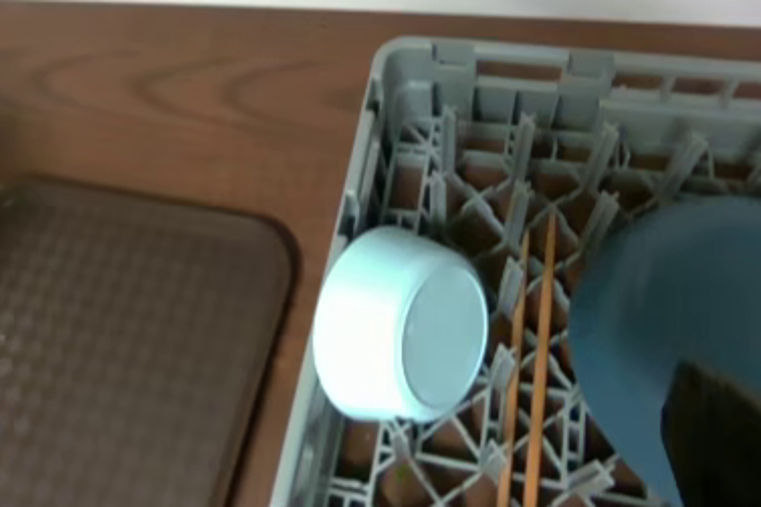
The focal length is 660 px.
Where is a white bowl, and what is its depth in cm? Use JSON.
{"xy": [402, 320], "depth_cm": 35.2}
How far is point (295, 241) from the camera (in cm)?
52.5
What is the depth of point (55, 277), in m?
0.533
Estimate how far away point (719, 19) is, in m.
0.565
